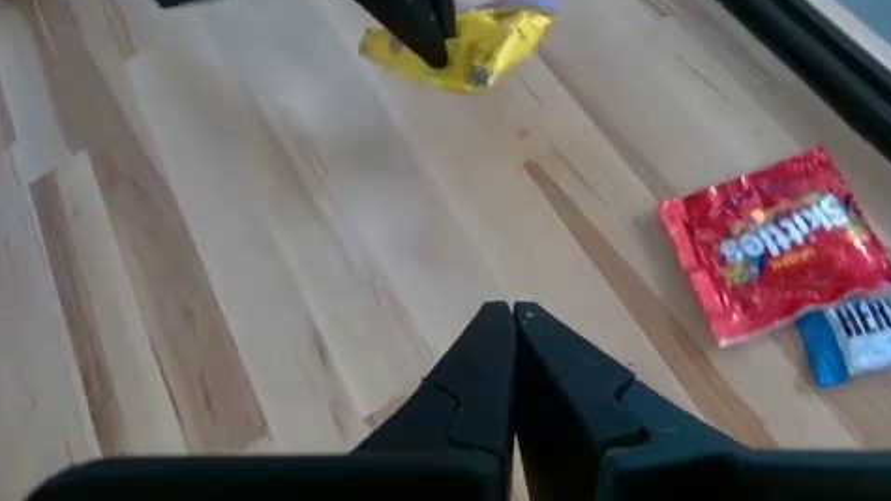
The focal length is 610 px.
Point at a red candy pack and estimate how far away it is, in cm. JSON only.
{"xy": [779, 244], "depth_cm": 27.0}
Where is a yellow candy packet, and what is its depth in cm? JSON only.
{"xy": [505, 25], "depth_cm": 27.4}
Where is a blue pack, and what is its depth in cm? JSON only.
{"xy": [875, 333], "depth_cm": 24.5}
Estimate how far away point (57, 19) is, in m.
0.443
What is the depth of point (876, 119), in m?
0.277
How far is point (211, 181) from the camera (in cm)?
36.2
